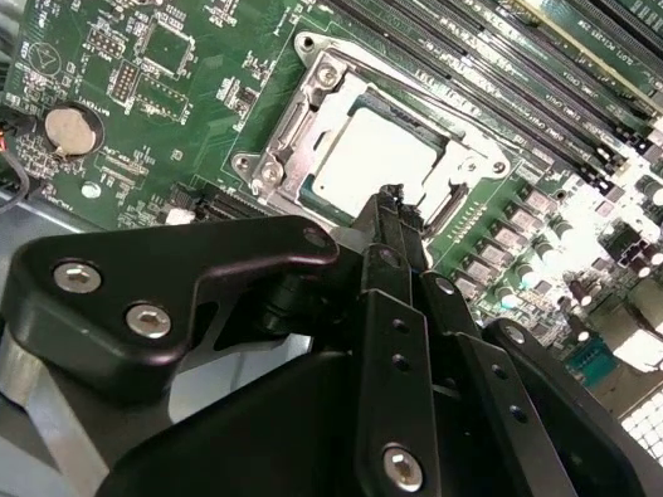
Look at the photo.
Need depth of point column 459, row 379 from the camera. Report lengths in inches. roughly 3.7 in
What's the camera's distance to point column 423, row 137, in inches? roughly 7.9 in
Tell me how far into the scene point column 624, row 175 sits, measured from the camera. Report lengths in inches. roughly 7.5 in
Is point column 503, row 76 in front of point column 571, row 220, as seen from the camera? yes
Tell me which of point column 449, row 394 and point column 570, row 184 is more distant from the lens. point column 570, row 184
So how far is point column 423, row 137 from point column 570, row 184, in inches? roughly 2.8 in
